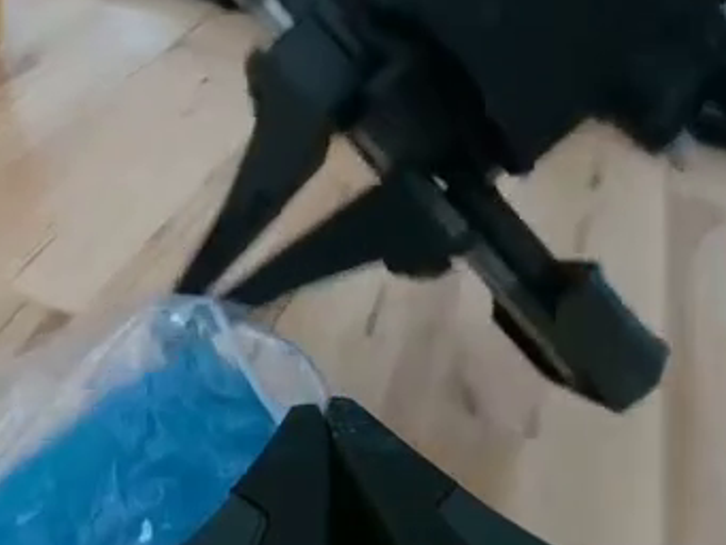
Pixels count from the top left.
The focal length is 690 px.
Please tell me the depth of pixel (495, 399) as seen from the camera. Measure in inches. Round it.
11 inches
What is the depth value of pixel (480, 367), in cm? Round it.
28 centimetres
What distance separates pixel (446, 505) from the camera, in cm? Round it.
7 centimetres
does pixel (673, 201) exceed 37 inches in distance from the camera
No
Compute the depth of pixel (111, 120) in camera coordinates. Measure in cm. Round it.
37 centimetres
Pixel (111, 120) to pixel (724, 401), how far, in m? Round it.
0.32 metres
